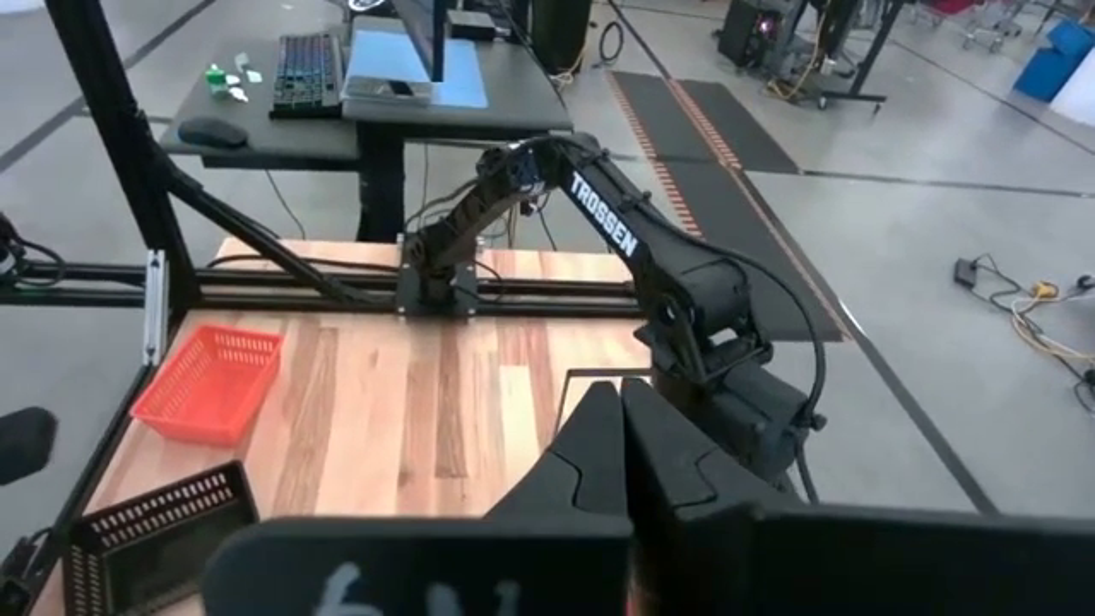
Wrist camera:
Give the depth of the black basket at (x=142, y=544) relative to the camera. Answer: 22.1in
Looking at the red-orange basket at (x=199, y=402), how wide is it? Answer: 5.0in
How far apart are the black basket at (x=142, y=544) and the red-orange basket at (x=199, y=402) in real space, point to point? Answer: 7.2in
